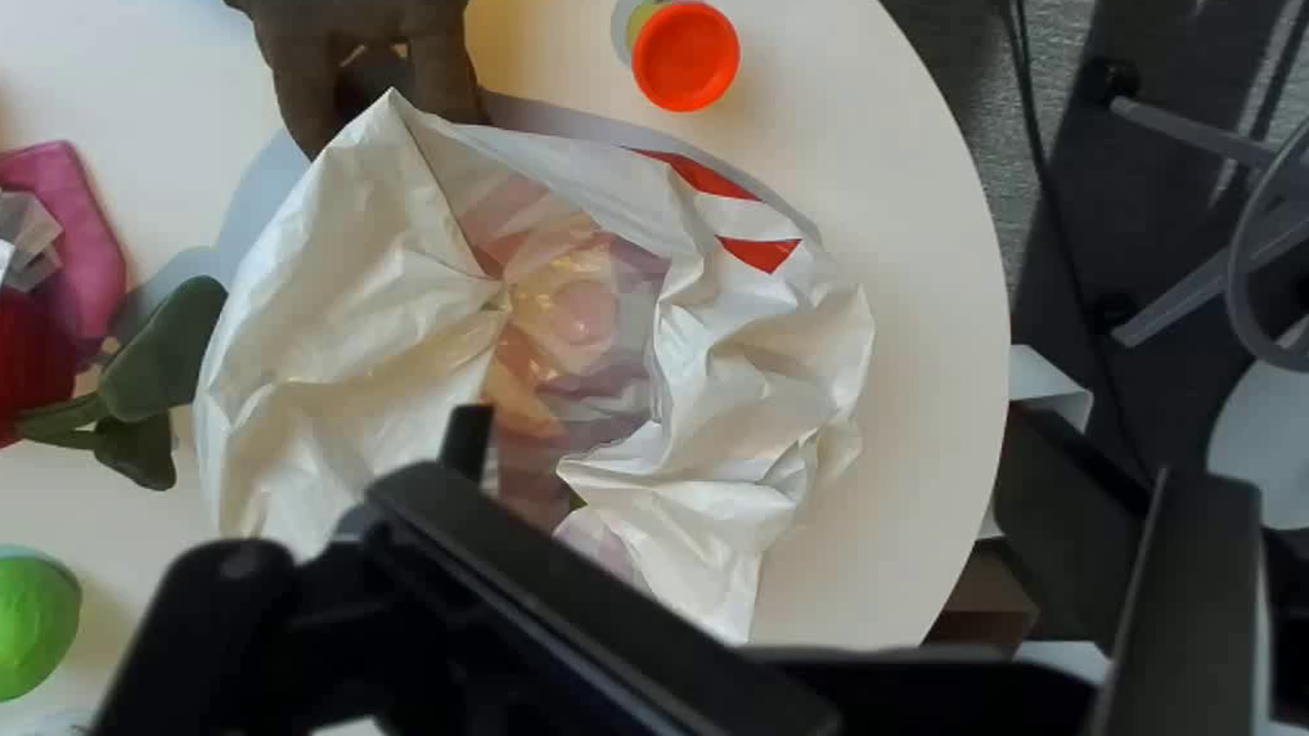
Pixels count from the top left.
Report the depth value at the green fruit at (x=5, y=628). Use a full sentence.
The estimated depth of the green fruit at (x=5, y=628) from the camera is 54.4cm.
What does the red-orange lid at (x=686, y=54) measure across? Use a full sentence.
To fit around the red-orange lid at (x=686, y=54), the fingers should spread 5.1cm.
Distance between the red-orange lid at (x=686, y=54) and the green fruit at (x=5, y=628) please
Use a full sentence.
Between the red-orange lid at (x=686, y=54) and the green fruit at (x=5, y=628), the distance is 49.7cm.
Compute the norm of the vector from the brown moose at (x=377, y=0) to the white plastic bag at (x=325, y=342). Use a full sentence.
Between the brown moose at (x=377, y=0) and the white plastic bag at (x=325, y=342), the distance is 15.7cm.
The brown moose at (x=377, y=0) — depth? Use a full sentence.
The distance from the camera to the brown moose at (x=377, y=0) comes out to 41.0cm.
